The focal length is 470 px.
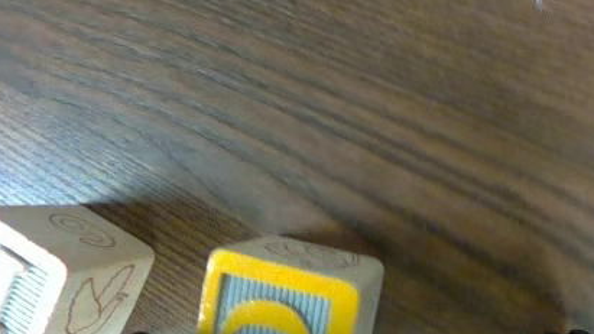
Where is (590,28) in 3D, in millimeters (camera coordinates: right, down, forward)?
(64, -30, 99)

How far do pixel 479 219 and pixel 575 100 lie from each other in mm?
33

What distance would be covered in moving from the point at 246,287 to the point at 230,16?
0.073 m

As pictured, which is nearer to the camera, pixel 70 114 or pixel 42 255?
pixel 42 255

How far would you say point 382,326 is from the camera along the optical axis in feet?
0.357

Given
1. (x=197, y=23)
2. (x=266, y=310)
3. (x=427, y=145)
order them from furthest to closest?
1. (x=197, y=23)
2. (x=427, y=145)
3. (x=266, y=310)

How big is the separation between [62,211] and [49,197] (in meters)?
0.018

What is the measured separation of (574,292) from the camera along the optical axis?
0.315 feet

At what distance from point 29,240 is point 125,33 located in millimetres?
63

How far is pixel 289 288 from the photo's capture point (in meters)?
0.086

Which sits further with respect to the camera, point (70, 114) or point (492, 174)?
point (70, 114)

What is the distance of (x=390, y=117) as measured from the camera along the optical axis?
0.111 meters

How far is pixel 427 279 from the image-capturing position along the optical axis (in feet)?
0.349

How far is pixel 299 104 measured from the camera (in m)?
0.119

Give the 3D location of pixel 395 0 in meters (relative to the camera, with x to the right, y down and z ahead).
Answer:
(0.024, -0.040, 0.113)

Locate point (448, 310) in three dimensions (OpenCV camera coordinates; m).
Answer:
(0.035, 0.033, 0.104)

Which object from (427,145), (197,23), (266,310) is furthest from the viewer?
(197,23)

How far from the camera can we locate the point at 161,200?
5.11 inches

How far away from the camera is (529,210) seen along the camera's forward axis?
0.100 m

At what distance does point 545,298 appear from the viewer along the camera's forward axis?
98mm

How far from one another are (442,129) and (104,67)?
0.096 m

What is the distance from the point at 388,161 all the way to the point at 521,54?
1.51 inches

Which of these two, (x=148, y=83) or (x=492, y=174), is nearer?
(x=492, y=174)
